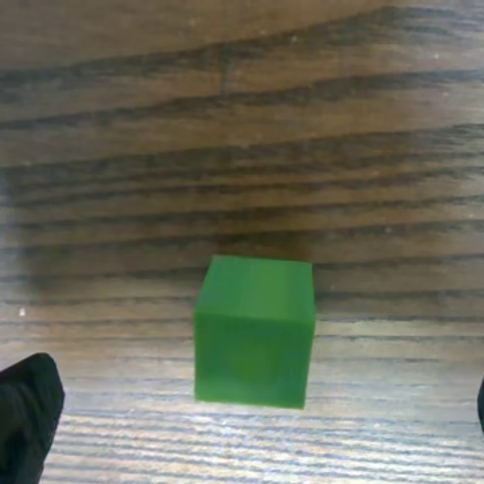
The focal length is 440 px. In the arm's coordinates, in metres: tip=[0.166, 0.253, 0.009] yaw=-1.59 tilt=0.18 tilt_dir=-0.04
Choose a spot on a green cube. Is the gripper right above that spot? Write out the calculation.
Green cube: at (257, 331)
Going straight down, the gripper lands at: (271, 376)
Offset right in the image ≈ -0.002 m
Offset up in the image ≈ 0.012 m
Image right, in the arm's axes = (cos(yaw), sin(yaw)) = (cos(-1.59), sin(-1.59)) = (-0.019, -1.000)
Image up, in the arm's axes = (-sin(yaw), cos(yaw)) = (1.000, -0.019)
Move = offset right × image right + offset up × image up = -0.002 × (-0.019, -1.000) + 0.012 × (1.000, -0.019) = (0.012, 0.002) m
New position = tip + move = (0.166, 0.253) + (0.012, 0.002) = (0.178, 0.255) m
Length of the move = √(0.012² + 0.002²) = 0.012 m
Lined up (within 0.02 m)? 0.012 < 0.02, so yes
